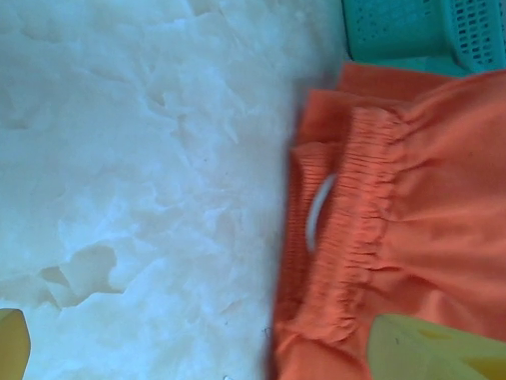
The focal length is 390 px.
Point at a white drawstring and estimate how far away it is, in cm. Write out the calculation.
Position in the image: (324, 190)
Edge pixels: (307, 247), (327, 177)
Span in the image = √((327 - 307)² + (247 - 177)²) = 73 px
True span ≈ 5.4 cm
Distance from the camera = focal length × true span / span in the image = 390 × 5.4 / 73 = 28.8 cm
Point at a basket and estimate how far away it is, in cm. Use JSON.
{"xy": [417, 0], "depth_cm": 35.9}
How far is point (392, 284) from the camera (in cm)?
27.7
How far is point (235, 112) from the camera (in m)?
0.283
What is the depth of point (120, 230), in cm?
20.7
